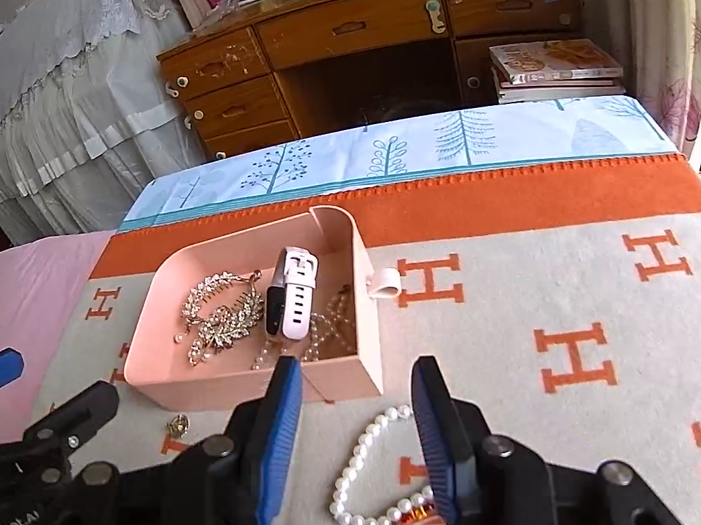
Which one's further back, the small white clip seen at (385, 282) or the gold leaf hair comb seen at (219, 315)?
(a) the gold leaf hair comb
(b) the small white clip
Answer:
a
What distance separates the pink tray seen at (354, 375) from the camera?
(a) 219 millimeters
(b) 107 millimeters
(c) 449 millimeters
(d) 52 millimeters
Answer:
a
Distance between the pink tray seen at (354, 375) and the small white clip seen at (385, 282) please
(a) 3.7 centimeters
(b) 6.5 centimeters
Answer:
b
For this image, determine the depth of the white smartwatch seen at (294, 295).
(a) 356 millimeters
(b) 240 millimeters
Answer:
b
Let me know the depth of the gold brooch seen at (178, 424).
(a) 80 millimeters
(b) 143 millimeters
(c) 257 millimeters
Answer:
c
